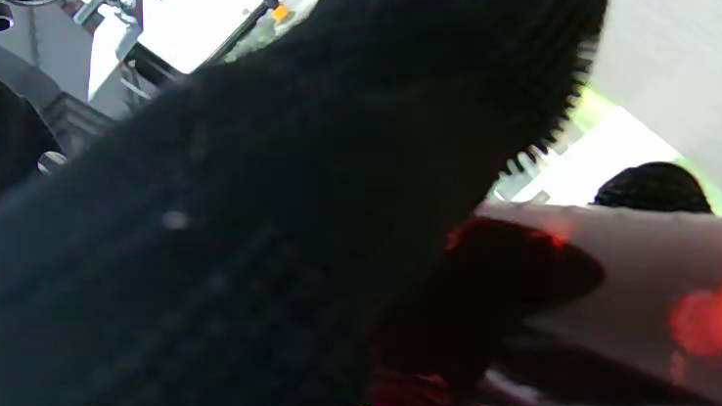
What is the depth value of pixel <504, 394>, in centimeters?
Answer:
7.8cm.
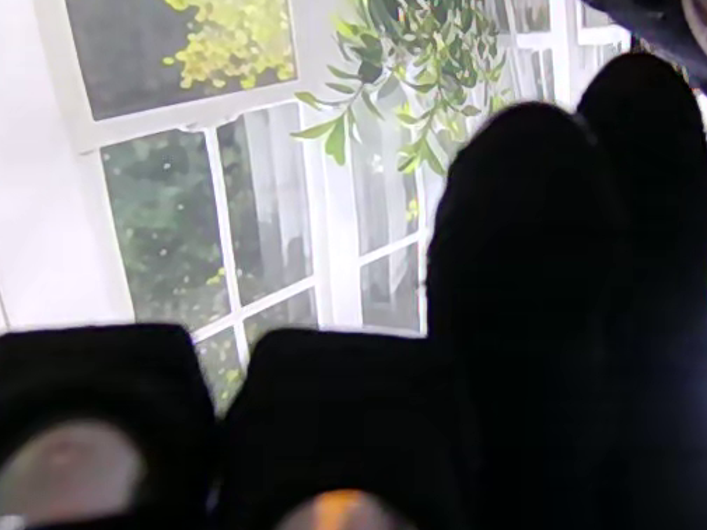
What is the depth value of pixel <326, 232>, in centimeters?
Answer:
72.8cm.
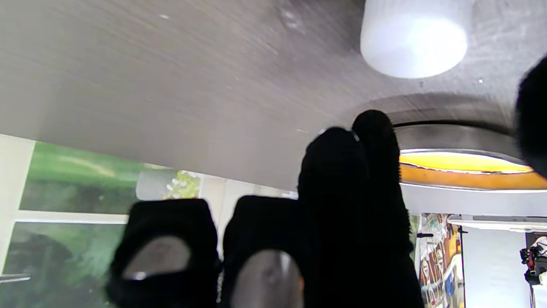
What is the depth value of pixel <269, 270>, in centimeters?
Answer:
6.8cm.
